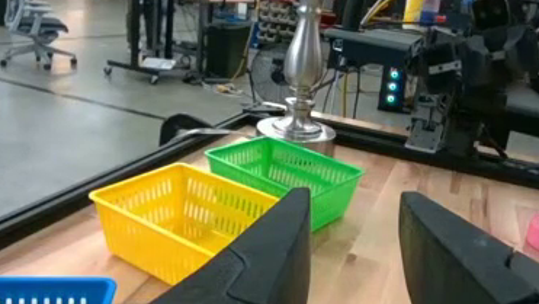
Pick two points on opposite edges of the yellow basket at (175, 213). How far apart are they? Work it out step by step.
Actual span: about 15.1 cm
Opposite edges: (108, 246), (265, 193)
Apparent span = sqrt((265 - 108)^2 + (246 - 193)^2) = 166 px
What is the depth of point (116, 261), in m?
0.428
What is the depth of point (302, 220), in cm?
8.9
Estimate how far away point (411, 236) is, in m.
0.095
